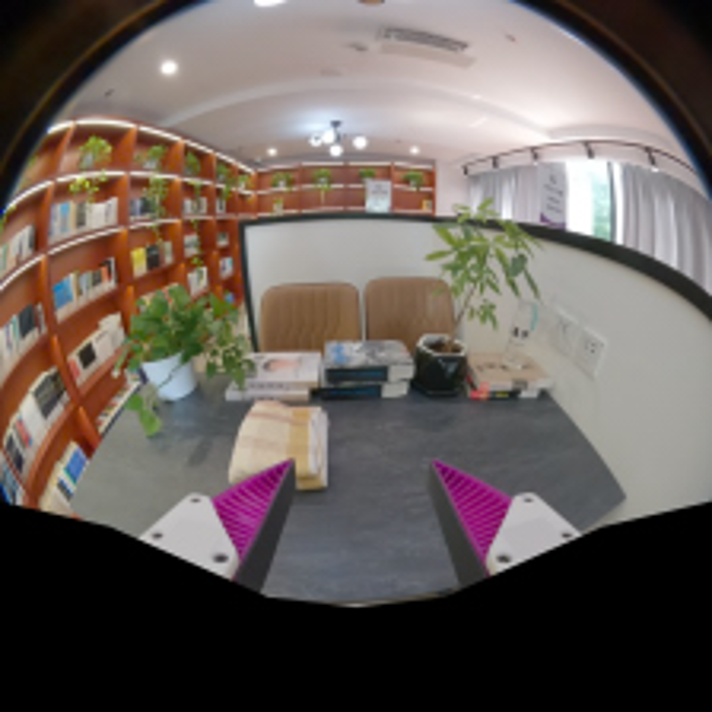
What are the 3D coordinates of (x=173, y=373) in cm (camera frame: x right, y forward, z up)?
(-46.2, 58.9, -4.6)

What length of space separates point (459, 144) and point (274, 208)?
10.430 ft

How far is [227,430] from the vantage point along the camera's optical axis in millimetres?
545

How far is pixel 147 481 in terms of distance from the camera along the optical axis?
1.253 feet

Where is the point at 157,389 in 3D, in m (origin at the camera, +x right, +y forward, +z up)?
(-0.536, 0.602, -0.092)

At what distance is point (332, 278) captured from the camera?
1609mm

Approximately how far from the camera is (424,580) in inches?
10.74

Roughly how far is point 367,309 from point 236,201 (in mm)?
3466

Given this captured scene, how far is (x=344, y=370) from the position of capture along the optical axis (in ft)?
2.050

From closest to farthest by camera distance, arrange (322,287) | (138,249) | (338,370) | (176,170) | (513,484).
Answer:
(513,484), (338,370), (322,287), (138,249), (176,170)

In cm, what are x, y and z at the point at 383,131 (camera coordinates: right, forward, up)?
(33.1, 262.6, 280.1)

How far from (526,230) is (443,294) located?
58.5cm

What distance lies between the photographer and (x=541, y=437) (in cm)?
50.0

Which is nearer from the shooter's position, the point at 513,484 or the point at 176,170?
the point at 513,484

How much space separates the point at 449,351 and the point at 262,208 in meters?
4.755

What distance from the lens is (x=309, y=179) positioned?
401.2 cm

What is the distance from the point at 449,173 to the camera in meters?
3.926

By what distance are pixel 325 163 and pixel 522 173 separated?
315.0 cm

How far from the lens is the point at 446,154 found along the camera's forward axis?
335.7 cm

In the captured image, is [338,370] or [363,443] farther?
[338,370]

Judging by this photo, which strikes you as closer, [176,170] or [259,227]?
[259,227]

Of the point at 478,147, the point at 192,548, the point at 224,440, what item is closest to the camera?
the point at 192,548

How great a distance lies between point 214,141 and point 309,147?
1630 millimetres
